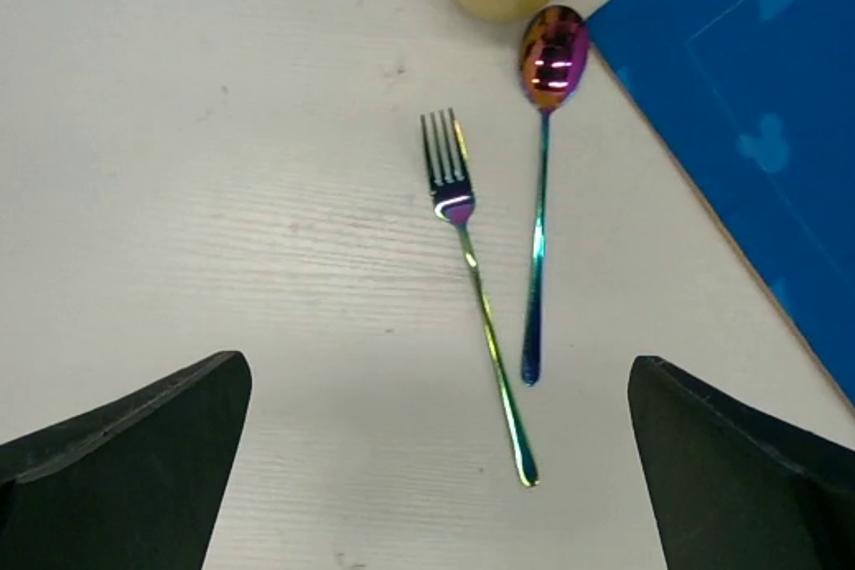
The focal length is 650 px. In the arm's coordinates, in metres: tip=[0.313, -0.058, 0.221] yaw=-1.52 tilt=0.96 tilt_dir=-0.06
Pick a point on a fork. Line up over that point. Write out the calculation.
Fork: at (442, 130)
Going straight down, the gripper lands at: (395, 350)
Gap right in the image ≈ 0.023 m
Gap up in the image ≈ 0.122 m
Image right, in the arm's axes = (cos(yaw), sin(yaw)) = (cos(-1.52), sin(-1.52)) = (0.051, -0.999)
Image up, in the arm's axes = (-sin(yaw), cos(yaw)) = (0.999, 0.051)
Move = gap right · image right + gap up · image up = 0.023 · (0.051, -0.999) + 0.122 · (0.999, 0.051) = (0.123, -0.017) m
New position = tip + move = (0.313, -0.058) + (0.123, -0.017) = (0.436, -0.075) m
Distance to move = √(0.123² + (-0.017)²) = 0.124 m
Lined up already (within 0.02 m)? 0.124 ≥ 0.02, so no
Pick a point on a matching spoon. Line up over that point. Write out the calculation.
Matching spoon: at (555, 45)
Going straight down, the gripper lands at: (395, 350)
Gap right in the image ≈ 0.081 m
Gap up in the image ≈ 0.164 m
Image right, in the arm's axes = (cos(yaw), sin(yaw)) = (cos(-1.52), sin(-1.52)) = (0.051, -0.999)
Image up, in the arm's axes = (-sin(yaw), cos(yaw)) = (0.999, 0.051)
Move = gap right · image right + gap up · image up = 0.081 · (0.051, -0.999) + 0.164 · (0.999, 0.051) = (0.168, -0.073) m
New position = tip + move = (0.313, -0.058) + (0.168, -0.073) = (0.481, -0.131) m
Distance to move = √(0.168² + (-0.073)²) = 0.183 m
Lined up already (within 0.02 m)? 0.183 ≥ 0.02, so no
